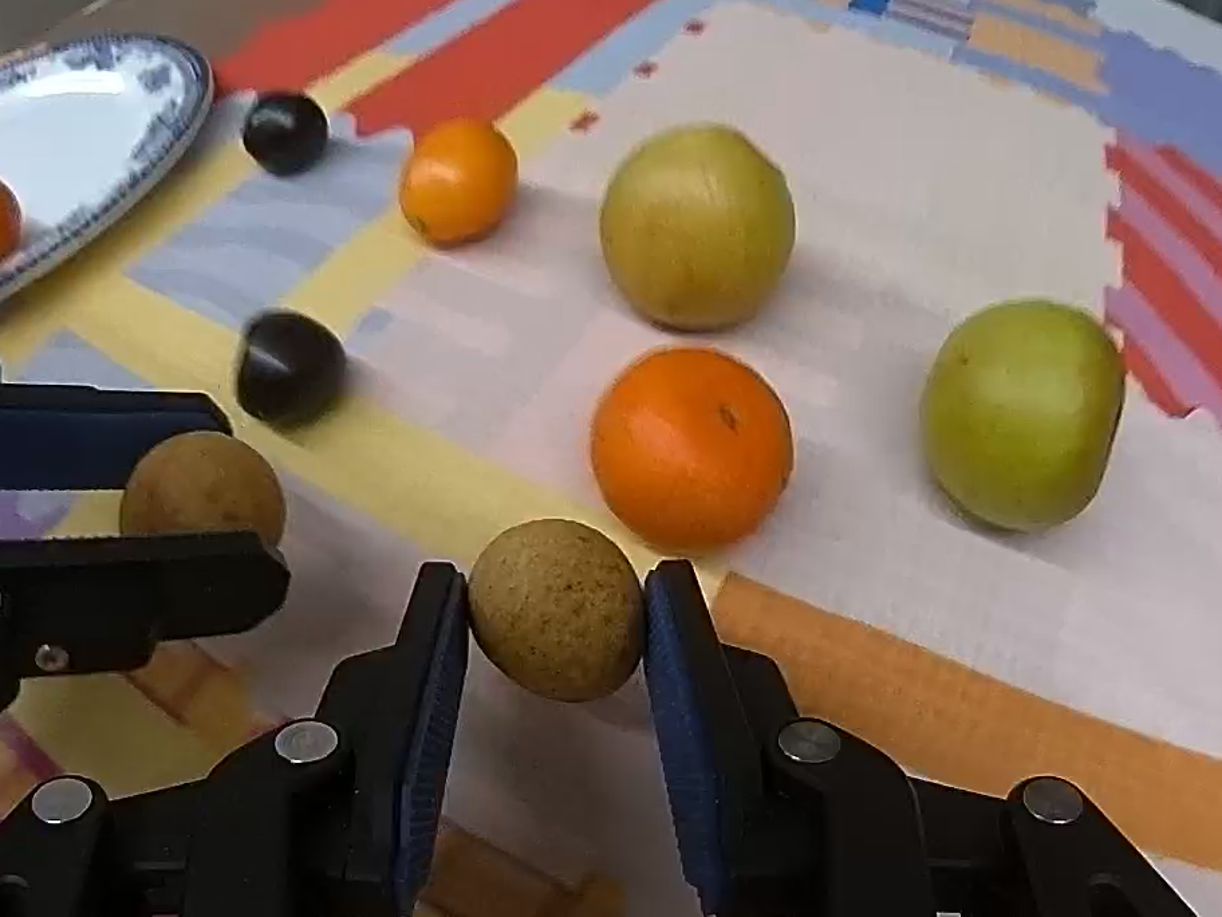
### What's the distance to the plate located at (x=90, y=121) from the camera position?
30.4 cm.

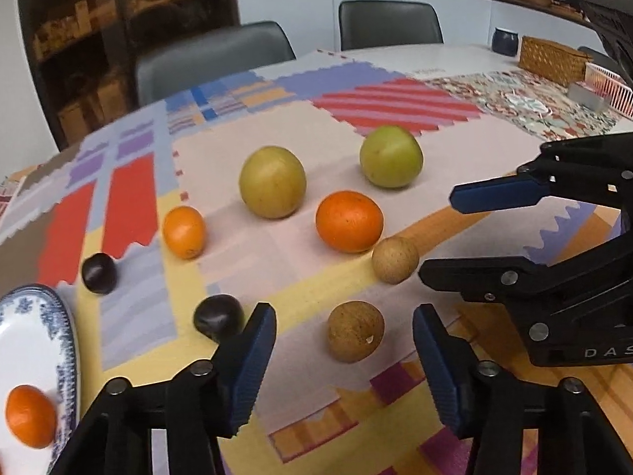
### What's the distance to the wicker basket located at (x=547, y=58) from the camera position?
54.4 cm.

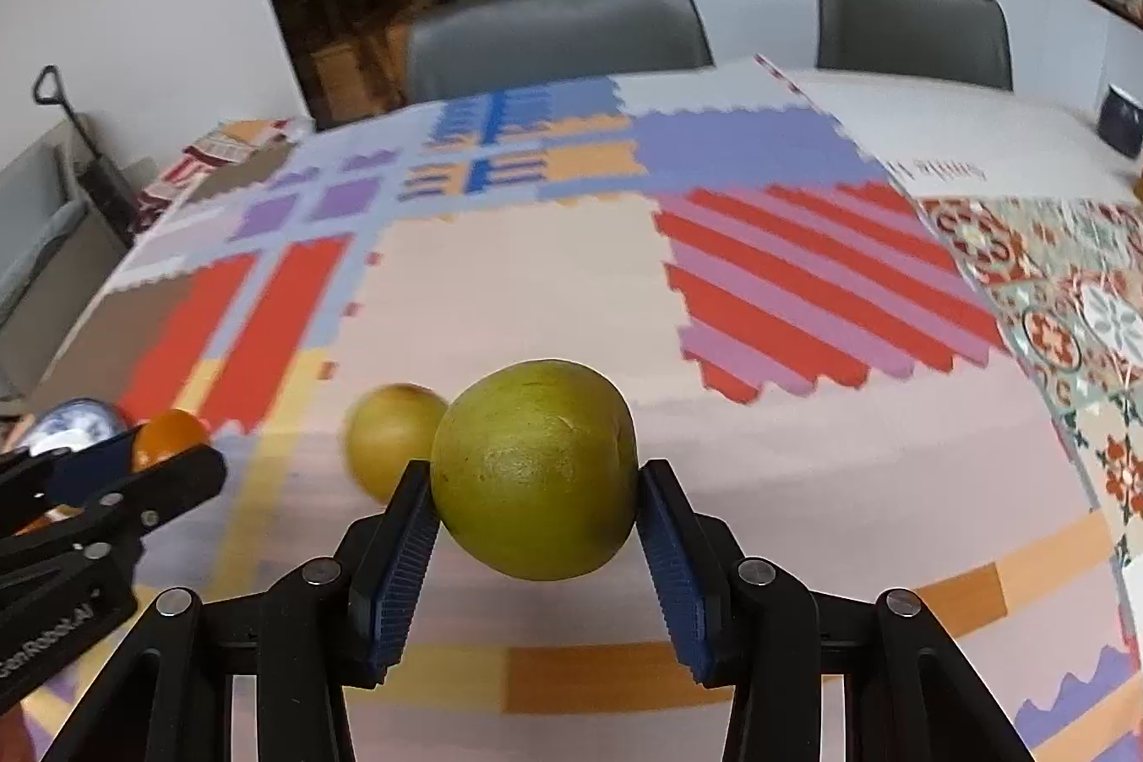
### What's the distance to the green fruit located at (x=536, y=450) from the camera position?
9.6 cm.

